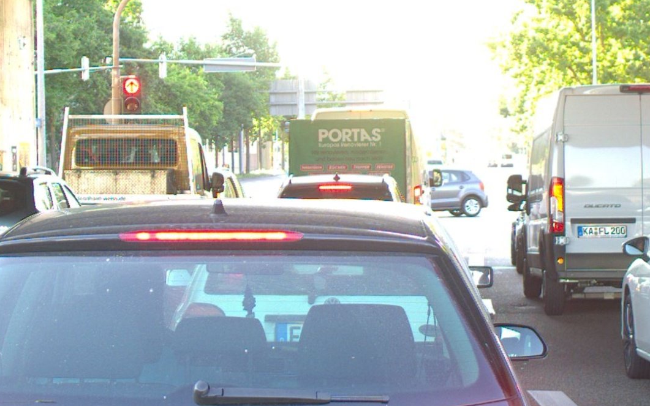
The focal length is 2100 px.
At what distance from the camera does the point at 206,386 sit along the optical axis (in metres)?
4.41

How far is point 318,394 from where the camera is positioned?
4.45 meters

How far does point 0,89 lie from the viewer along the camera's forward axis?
3384cm

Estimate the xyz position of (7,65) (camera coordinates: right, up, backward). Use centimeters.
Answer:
(-525, 225, -3450)

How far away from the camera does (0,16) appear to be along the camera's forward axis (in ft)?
111

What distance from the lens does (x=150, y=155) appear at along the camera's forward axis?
2948cm

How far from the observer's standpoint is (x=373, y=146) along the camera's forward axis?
94.1 feet

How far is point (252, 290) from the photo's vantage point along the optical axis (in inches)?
178

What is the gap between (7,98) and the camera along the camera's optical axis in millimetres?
34519

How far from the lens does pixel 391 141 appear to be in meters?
28.7
